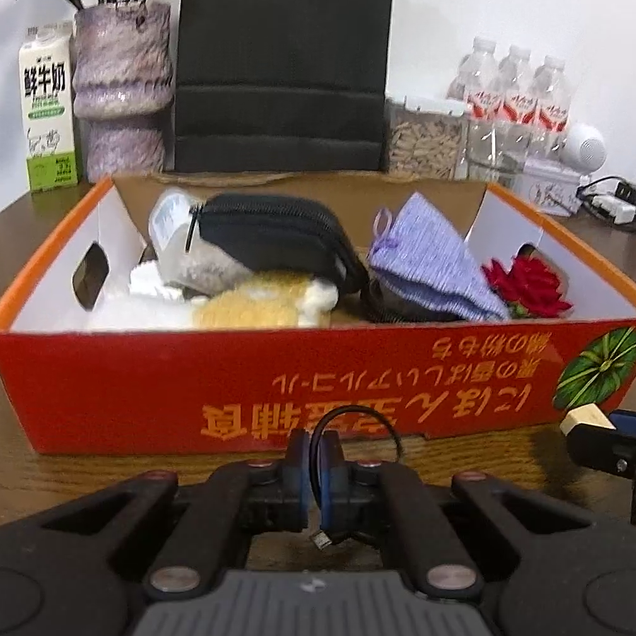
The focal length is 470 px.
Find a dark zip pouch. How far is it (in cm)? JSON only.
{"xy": [271, 231], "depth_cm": 22.6}
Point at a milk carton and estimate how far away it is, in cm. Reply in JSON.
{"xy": [47, 72], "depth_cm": 49.0}
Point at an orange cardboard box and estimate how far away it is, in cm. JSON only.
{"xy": [232, 391], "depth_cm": 18.7}
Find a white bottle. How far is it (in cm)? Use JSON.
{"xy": [516, 111], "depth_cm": 61.0}
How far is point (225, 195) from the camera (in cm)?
22.5
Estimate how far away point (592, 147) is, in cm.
62.5
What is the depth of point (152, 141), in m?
0.571
